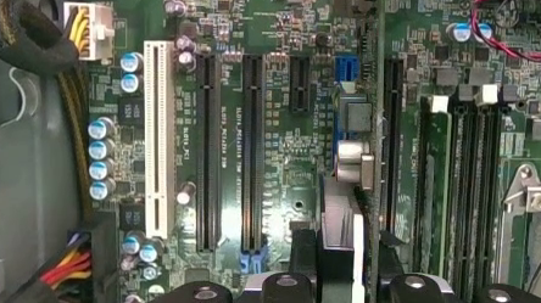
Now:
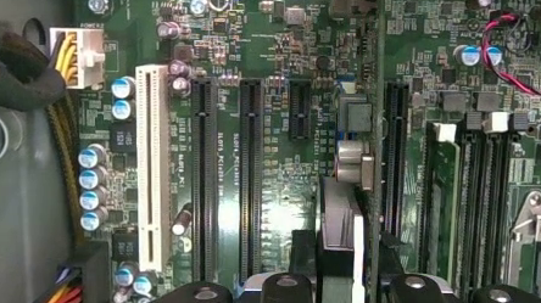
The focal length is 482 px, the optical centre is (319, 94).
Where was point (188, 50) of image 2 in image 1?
[193, 27]
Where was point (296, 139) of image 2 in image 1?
[296, 111]
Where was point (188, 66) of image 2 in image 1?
[193, 42]
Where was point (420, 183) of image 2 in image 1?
[415, 156]
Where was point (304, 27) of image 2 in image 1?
[303, 5]
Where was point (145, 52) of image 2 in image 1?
[152, 30]
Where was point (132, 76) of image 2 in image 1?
[140, 51]
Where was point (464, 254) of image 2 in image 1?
[458, 226]
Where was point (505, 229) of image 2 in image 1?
[497, 200]
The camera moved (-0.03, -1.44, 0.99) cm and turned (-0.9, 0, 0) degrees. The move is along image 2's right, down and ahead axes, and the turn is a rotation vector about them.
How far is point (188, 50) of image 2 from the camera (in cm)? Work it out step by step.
Match in image 1: (193, 27)
Lens distortion: small
Corrected for the turn = (193, 27) rotated by (0.9, 0, 0) degrees = (193, 19)
Parallax in y = 19 − 50 = -31 px
Pixels from centre = 19 − 94 = -75 px
Depth = (focal length × move down − pixels from centre × move ahead) / parallax = (482 × (-1.44) − (-75) × 0.99) / (-31) = (-694.08 − (-74.25)) / (-31) = -619.83 / (-31) = 20.0 cm
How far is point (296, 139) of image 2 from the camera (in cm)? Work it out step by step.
Match in image 1: (296, 111)
Lens distortion: small
Corrected for the turn = (296, 111) rotated by (0.9, 0, 0) degrees = (296, 103)
Parallax in y = 103 − 139 = -36 px
Pixels from centre = 103 − 94 = 9 px
Depth = (focal length × move down − pixels from centre × move ahead) / parallax = (482 × (-1.44) − 9 × 0.99) / (-36) = (-694.08 − 8.91) / (-36) = -702.99 / (-36) = 19.5 cm
